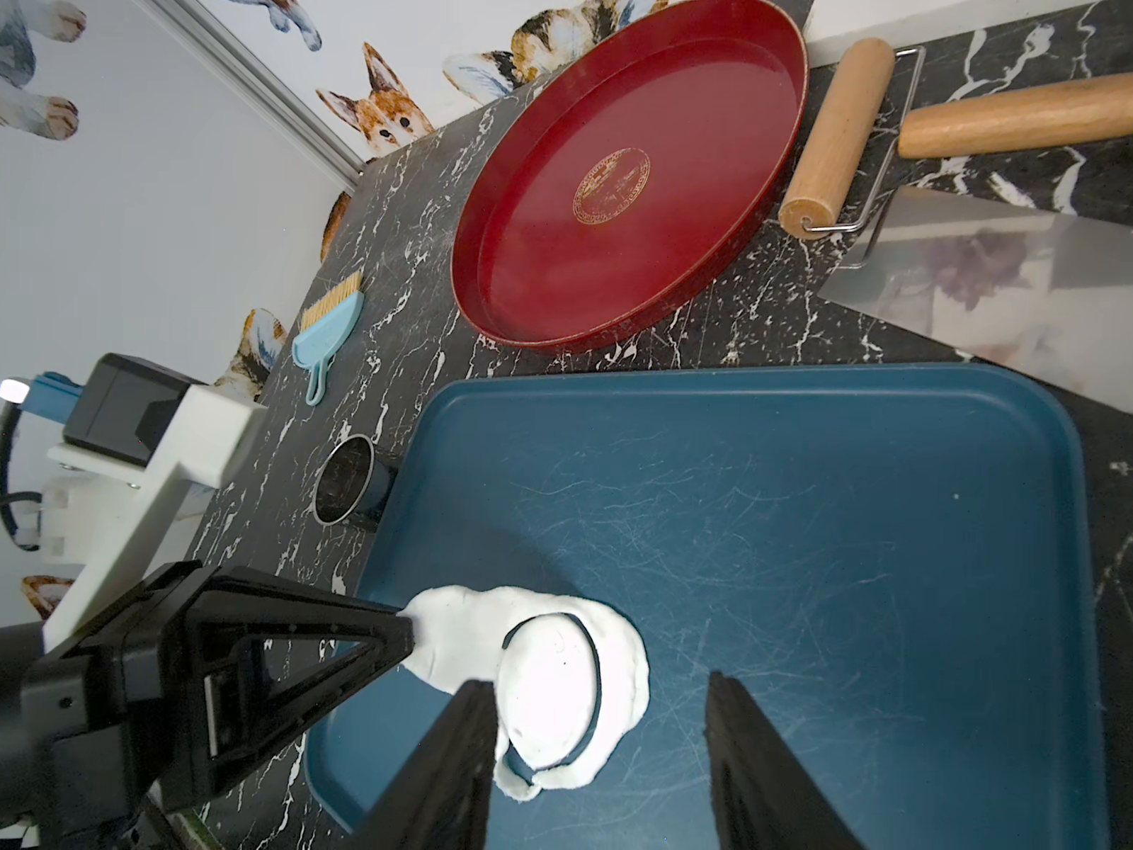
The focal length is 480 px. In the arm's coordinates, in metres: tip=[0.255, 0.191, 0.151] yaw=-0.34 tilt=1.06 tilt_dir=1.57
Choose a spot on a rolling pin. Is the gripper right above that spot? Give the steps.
Rolling pin: at (1032, 118)
Where the gripper would land: (766, 707)
Error right in the image ≈ 0.156 m
Error up in the image ≈ 0.218 m
Image right, in the arm's axes = (cos(yaw), sin(yaw)) = (cos(-0.34), sin(-0.34)) = (0.943, -0.333)
Image up, in the arm's axes = (-sin(yaw), cos(yaw)) = (0.333, 0.943)
Move = error right × image right + error up × image up = 0.156 × (0.943, -0.333) + 0.218 × (0.333, 0.943) = (0.220, 0.154) m
Target = tip + move = (0.255, 0.191) + (0.220, 0.154) = (0.475, 0.345) m
Distance to move = √(0.220² + 0.154²) = 0.269 m
Lined up (within 0.02 m)? 0.269 ≥ 0.02, so no
